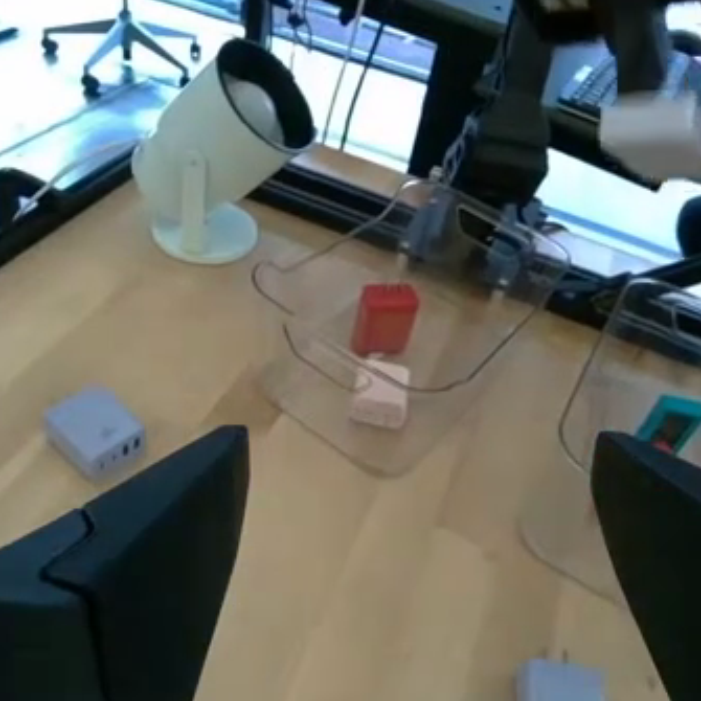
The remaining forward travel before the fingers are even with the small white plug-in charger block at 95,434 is 30.6 cm.
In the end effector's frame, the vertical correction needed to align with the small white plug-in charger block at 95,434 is 15.8 cm down.
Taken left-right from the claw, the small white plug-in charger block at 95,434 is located 18.5 cm left.
